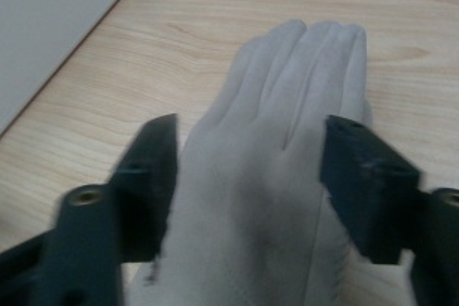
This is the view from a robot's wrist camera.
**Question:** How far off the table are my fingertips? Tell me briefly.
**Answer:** To bring its tips level with the table, the hand must descend 0.062 meters.

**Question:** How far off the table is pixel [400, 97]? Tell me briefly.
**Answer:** Relative to the table, the height of pixel [400, 97] is 0.000 meters.

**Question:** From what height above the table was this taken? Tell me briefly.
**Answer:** The lens's height over the table is 0.158 meters.

